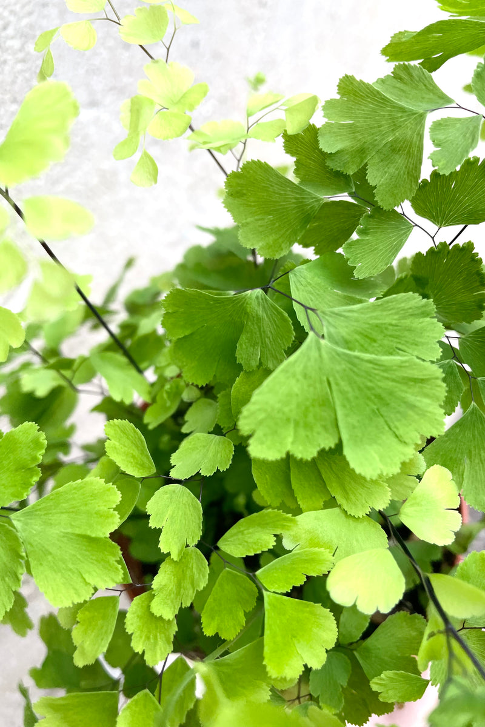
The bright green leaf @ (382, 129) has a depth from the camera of 115 mm.
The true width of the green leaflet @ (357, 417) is 29 mm.
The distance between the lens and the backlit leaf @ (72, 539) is 105 mm.
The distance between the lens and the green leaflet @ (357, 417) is 97 mm.
